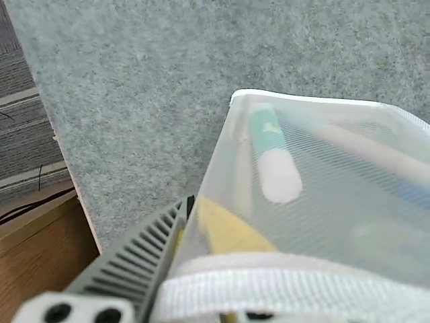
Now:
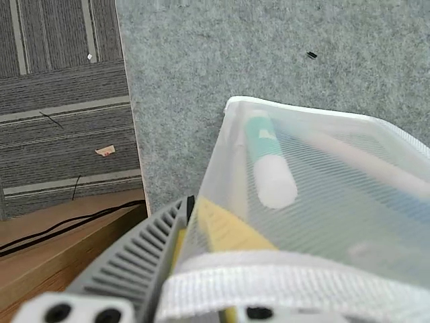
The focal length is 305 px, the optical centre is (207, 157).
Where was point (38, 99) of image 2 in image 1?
out of view
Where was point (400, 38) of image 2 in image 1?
out of view
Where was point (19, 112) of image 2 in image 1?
out of view
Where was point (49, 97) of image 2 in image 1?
out of view
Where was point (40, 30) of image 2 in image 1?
out of view
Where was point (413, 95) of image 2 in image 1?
[318, 25]
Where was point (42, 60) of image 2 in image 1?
out of view
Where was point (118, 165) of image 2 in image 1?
hidden
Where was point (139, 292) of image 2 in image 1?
on the gripper
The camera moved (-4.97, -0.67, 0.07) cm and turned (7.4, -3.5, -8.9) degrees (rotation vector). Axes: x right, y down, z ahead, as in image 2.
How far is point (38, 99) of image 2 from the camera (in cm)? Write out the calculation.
Same point in image 1: out of view, so can't triangulate
Depth by eye ≈ 111.8 cm
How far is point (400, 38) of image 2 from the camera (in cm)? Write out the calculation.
Same point in image 1: out of view, so can't triangulate
Depth by eye ≈ 24.5 cm
